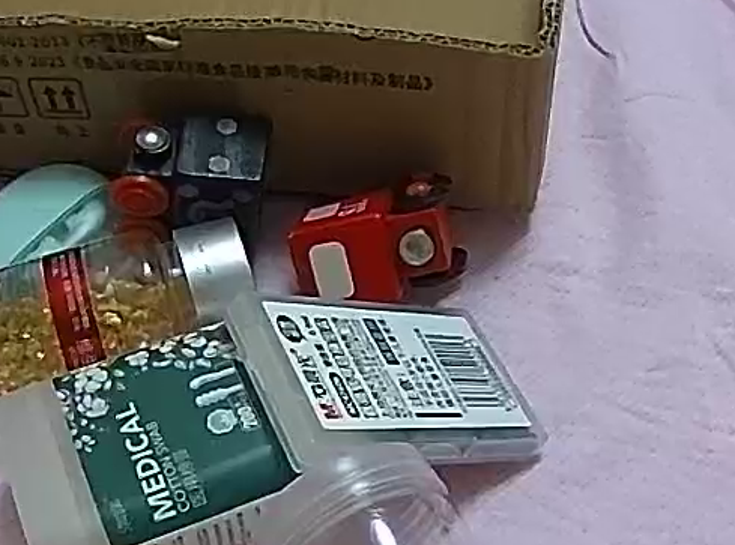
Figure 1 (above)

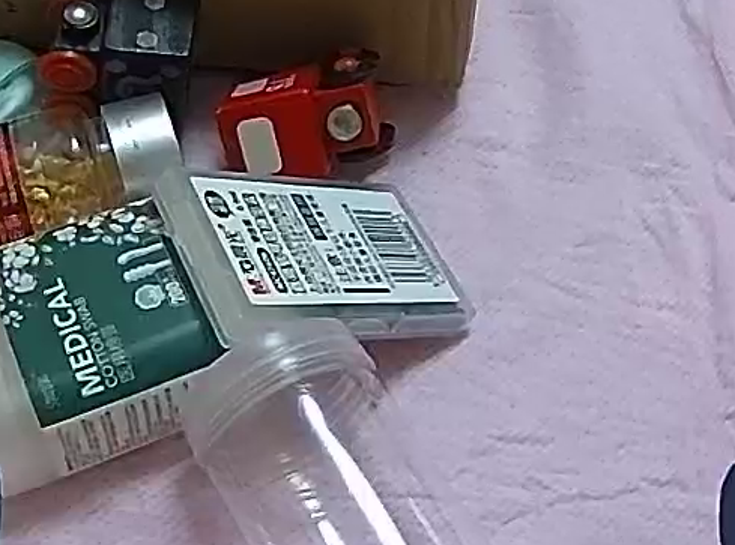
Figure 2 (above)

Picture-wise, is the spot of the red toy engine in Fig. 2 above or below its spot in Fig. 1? Above
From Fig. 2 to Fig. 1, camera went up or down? Up
